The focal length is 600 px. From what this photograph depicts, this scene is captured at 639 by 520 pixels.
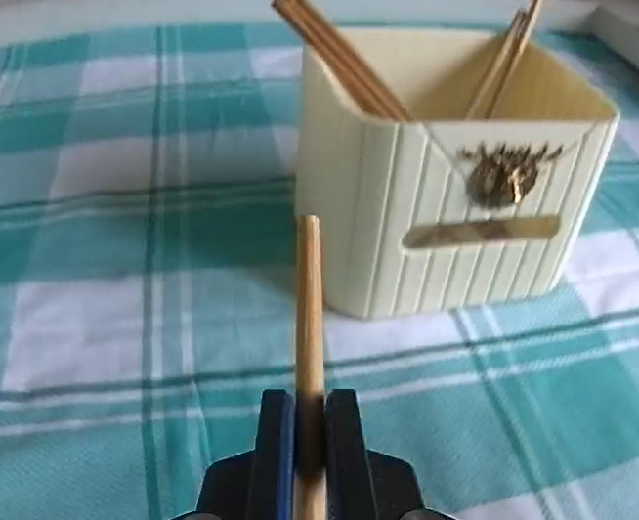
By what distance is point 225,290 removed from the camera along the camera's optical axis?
0.350 m

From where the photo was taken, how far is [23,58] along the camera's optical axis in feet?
1.942

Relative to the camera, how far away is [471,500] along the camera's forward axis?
25.7 centimetres

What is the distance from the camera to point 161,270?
358 mm

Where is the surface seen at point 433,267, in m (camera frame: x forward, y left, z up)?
(0.325, -0.062, -0.004)

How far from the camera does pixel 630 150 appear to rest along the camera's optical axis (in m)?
0.529

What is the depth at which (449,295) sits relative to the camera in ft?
1.125

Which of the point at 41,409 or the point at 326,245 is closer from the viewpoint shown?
the point at 41,409

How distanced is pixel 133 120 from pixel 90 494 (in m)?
0.346

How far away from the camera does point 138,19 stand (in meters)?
0.637

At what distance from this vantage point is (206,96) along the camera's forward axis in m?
0.540

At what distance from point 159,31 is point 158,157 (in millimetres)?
267

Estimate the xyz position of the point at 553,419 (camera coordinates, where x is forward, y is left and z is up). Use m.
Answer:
(0.294, -0.123, -0.084)

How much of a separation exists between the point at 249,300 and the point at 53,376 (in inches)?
4.71

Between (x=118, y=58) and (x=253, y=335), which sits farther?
(x=118, y=58)

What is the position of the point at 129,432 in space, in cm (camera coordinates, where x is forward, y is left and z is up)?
(27.1, 9.0, -8.3)

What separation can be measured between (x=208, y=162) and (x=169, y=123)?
0.074 meters

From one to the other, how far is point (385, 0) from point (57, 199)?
482 millimetres

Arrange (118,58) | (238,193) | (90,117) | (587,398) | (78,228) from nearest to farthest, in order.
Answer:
1. (587,398)
2. (78,228)
3. (238,193)
4. (90,117)
5. (118,58)

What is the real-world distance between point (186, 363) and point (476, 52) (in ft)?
0.879

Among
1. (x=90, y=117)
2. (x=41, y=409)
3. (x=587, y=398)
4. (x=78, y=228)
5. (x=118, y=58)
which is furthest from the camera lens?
(x=118, y=58)

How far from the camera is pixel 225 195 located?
424 mm

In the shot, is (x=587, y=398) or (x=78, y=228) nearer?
(x=587, y=398)
